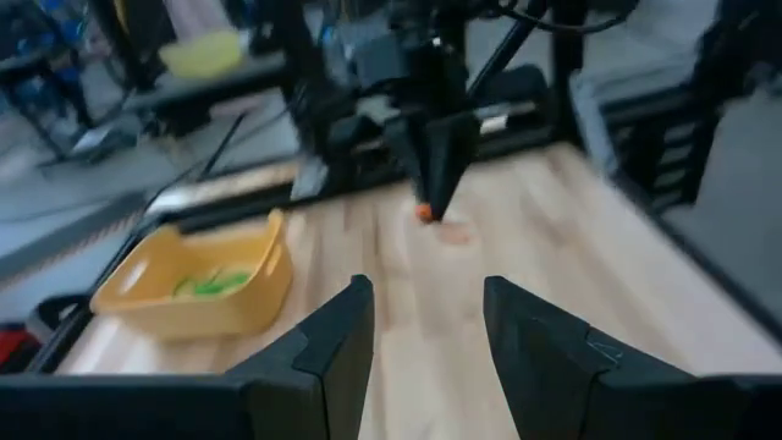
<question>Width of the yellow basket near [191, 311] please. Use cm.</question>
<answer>21.8 centimeters</answer>
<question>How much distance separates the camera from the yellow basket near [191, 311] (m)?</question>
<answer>0.410 meters</answer>
